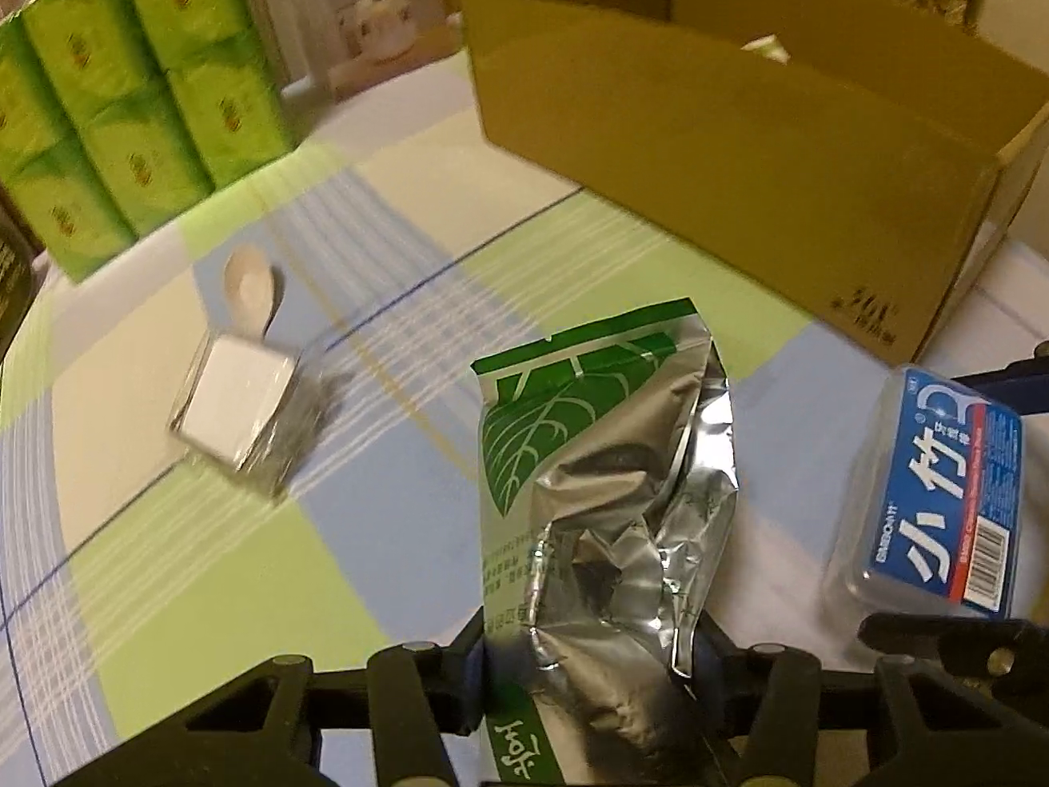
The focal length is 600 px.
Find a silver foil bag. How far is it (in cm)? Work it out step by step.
Location: (605, 432)
Edge pixels: (482, 548), (726, 537)
Size in the image = √((726 - 482)² + (548 - 537)²) = 244 px
Real size ≈ 5.8 cm
Depth = focal length × real size / size in the image = 600 × 5.8 / 244 = 14.3 cm
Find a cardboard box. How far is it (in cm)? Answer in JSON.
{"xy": [858, 175], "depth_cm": 20.9}
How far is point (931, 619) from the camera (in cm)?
14.1
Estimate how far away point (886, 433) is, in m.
0.170
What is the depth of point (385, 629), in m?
0.221
